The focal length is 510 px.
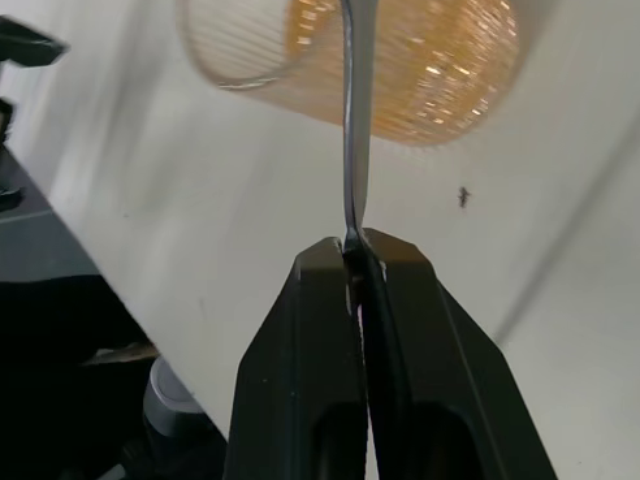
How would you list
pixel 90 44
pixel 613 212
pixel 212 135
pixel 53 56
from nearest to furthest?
1. pixel 613 212
2. pixel 53 56
3. pixel 212 135
4. pixel 90 44

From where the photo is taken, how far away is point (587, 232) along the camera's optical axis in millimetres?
165

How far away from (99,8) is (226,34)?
26.1cm

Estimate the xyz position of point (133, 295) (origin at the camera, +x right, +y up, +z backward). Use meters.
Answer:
(-0.117, -0.035, -0.318)

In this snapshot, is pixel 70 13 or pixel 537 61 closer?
pixel 537 61

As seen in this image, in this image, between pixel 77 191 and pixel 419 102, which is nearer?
pixel 419 102

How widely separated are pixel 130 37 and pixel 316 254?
311 mm

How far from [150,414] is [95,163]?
0.796ft

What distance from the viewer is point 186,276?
28.7 centimetres

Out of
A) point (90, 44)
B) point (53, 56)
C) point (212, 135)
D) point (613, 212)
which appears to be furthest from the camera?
point (90, 44)

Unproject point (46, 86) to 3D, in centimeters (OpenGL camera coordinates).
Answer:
(-22.5, 12.6, -40.2)

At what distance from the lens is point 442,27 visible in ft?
0.477

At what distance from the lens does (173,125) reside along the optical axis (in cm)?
29.9

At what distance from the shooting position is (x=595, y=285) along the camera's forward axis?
0.537 feet

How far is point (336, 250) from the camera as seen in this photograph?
8.4 cm

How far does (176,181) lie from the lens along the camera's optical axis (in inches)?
11.66

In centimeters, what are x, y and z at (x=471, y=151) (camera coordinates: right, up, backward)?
(5.6, 3.3, -18.9)

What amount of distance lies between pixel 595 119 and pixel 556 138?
13 millimetres

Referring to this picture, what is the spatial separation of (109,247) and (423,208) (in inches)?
8.92

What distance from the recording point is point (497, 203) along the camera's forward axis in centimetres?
18.3

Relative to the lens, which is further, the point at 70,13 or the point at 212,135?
the point at 70,13

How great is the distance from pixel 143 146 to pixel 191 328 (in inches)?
4.76

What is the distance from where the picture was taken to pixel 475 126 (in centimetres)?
18.9
